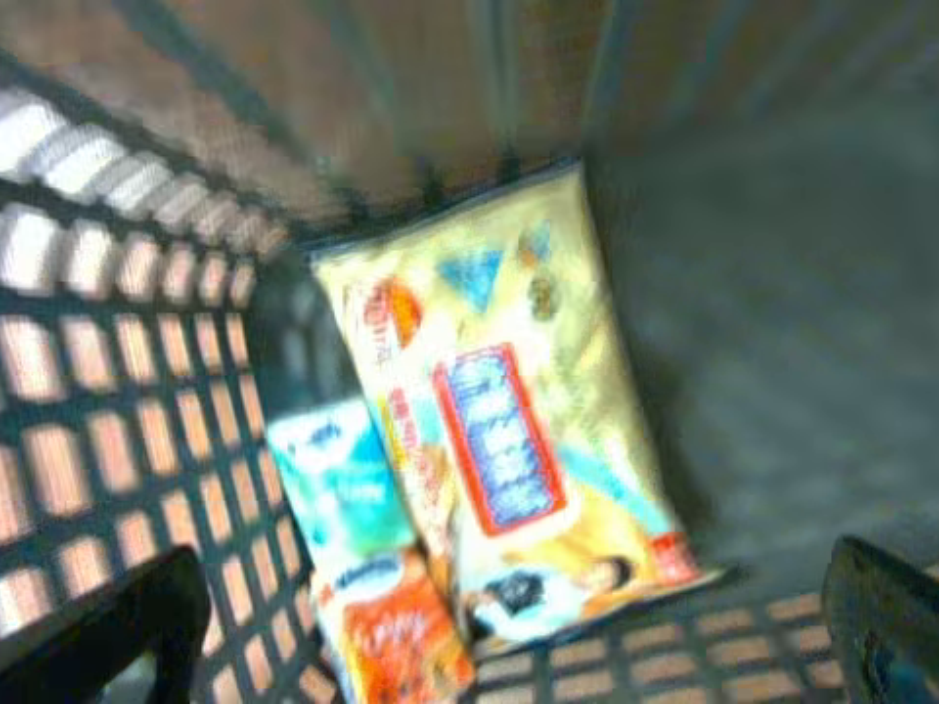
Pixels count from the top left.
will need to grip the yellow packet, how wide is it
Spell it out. Eleven centimetres.
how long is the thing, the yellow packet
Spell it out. Nineteen centimetres.
